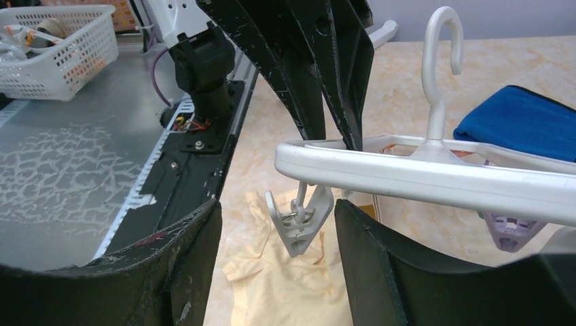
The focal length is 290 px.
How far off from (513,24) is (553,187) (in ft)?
2.558

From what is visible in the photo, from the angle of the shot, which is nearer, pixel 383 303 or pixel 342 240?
pixel 383 303

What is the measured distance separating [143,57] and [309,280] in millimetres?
665

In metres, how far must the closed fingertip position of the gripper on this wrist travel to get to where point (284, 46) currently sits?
0.098

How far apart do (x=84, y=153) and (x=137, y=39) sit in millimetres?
433

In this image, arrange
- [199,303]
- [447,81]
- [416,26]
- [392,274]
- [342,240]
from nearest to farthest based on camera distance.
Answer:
[392,274] → [199,303] → [342,240] → [447,81] → [416,26]

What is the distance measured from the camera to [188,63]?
0.411m

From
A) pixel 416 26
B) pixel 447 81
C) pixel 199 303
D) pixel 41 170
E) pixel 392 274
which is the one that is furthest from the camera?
pixel 416 26

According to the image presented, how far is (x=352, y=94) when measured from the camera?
0.188 m

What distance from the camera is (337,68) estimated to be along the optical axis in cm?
15.8

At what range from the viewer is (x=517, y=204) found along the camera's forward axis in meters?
0.078

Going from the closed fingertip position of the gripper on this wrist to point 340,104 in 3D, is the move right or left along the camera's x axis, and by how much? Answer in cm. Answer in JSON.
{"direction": "right", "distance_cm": 3.4}

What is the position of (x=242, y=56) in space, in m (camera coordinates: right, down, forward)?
(-0.105, -0.249, 0.674)

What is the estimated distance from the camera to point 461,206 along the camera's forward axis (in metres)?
0.085

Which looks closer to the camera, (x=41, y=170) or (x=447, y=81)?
(x=41, y=170)

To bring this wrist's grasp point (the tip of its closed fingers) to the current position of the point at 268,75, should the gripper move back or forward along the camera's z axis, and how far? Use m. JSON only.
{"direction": "forward", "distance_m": 0.024}

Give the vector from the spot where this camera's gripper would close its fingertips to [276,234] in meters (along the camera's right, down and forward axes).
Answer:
(-0.011, 0.064, 0.209)

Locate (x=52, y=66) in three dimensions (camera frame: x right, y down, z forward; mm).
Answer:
(-434, -182, 534)

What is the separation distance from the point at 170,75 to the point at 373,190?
0.639 meters

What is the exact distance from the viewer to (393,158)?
0.093 m

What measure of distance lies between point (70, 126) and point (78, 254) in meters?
0.294

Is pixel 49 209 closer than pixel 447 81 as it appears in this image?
Yes

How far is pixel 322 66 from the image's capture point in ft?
0.518

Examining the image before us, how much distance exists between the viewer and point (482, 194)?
0.267 ft

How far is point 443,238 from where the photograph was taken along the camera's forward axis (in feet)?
1.112

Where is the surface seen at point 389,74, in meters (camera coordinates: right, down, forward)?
(0.198, -0.177, 0.573)

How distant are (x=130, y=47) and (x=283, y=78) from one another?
748 mm
